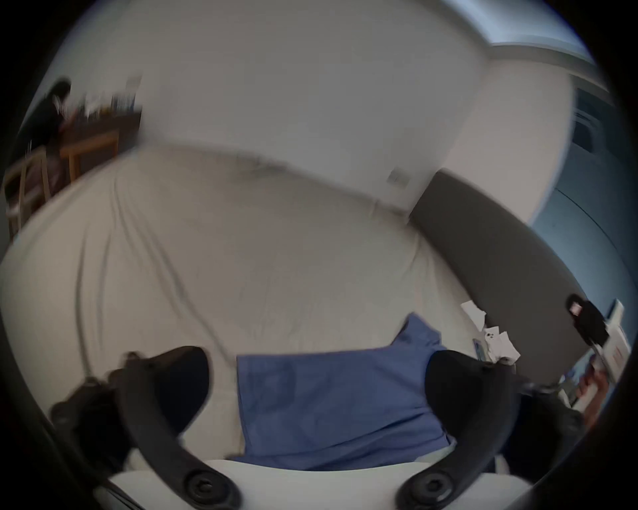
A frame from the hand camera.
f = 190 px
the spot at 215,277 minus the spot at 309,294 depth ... -75mm
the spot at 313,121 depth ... 970mm
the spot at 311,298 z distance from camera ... 414mm
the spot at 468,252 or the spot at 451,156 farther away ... The spot at 451,156
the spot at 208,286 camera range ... 323mm
